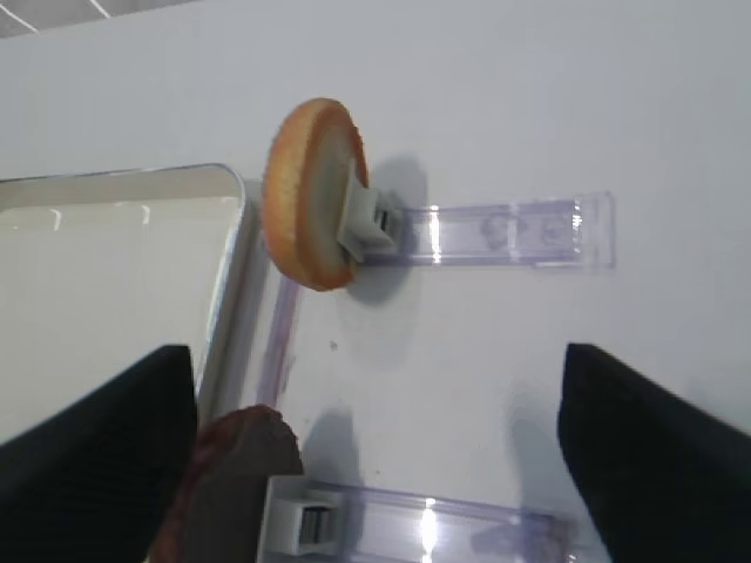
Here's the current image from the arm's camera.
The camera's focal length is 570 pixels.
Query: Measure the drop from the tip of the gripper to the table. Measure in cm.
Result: 15.9 cm
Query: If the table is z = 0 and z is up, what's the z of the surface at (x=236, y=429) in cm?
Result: 7.2 cm
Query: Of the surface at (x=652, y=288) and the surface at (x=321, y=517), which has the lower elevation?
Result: the surface at (x=652, y=288)
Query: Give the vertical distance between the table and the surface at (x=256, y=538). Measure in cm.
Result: 4.5 cm
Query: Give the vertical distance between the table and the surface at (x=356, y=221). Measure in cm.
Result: 4.4 cm
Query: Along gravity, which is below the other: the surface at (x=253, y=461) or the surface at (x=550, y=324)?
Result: the surface at (x=550, y=324)
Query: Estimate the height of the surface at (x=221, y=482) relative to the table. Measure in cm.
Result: 7.6 cm
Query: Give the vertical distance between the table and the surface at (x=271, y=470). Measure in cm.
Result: 4.4 cm
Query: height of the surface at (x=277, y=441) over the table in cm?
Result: 4.3 cm
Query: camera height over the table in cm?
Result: 27.4 cm
